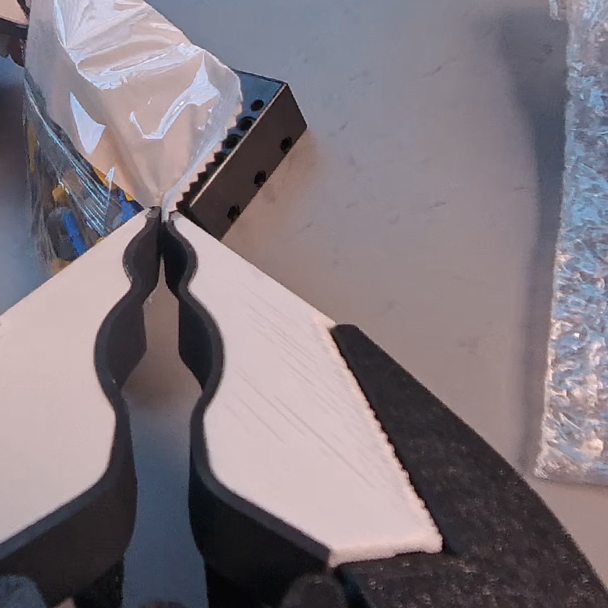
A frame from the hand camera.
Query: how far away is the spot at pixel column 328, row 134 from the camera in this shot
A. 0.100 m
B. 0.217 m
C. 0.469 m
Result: B
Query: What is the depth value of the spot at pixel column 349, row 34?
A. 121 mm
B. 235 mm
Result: B
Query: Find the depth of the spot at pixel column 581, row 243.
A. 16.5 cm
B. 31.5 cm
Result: A
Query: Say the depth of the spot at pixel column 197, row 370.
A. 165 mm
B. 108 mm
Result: B
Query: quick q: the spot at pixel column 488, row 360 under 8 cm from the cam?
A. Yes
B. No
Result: B
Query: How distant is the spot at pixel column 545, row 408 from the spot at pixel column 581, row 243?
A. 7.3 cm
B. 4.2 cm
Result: B
